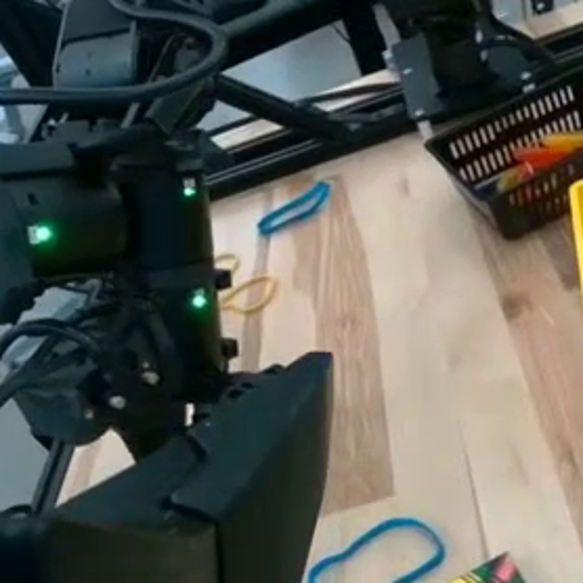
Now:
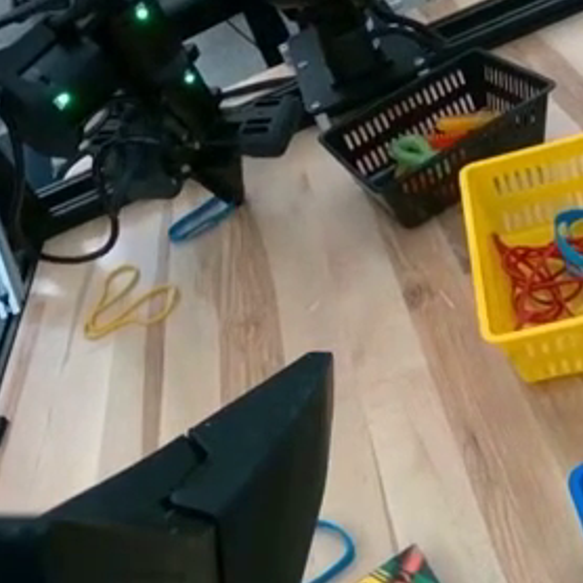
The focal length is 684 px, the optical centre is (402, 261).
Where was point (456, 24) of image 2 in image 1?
[564, 40]
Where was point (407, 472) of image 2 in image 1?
[501, 481]
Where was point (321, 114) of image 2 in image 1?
[424, 121]
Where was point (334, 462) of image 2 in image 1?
[426, 463]
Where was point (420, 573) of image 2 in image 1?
[512, 582]
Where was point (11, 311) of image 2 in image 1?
hidden
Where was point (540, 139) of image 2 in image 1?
out of view
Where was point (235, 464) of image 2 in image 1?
on the gripper
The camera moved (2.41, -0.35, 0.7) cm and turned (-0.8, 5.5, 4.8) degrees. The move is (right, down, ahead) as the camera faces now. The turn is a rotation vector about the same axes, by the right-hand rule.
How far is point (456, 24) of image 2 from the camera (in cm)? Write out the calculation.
Same point in image 1: (564, 40)
Lens distortion: small
With the camera's turn undone = (564, 40) rotated by (0.8, -5.5, -4.8) degrees = (478, 23)
Parallax in x = 478 - 456 = 22 px
Pixels from centre = 478 - 402 = 76 px
Depth = (focal length * move right - pixels from centre * move ahead) / parallax = (684 * 2.41 - 76 * 0.7) / 22 = (1648.44 - 53.2) / 22 = 1595.24 / 22 = 72.5 cm
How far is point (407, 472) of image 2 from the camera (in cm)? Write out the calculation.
Same point in image 1: (501, 481)
Lens distortion: small
With the camera's turn undone = (501, 481) rotated by (0.8, -5.5, -4.8) degrees = (452, 462)
Parallax in x = 452 - 407 = 45 px
Pixels from centre = 452 - 402 = 50 px
Depth = (focal length * move right - pixels from centre * move ahead) / parallax = (684 * 2.41 - 50 * 0.7) / 45 = (1648.44 - 35) / 45 = 1613.44 / 45 = 35.9 cm
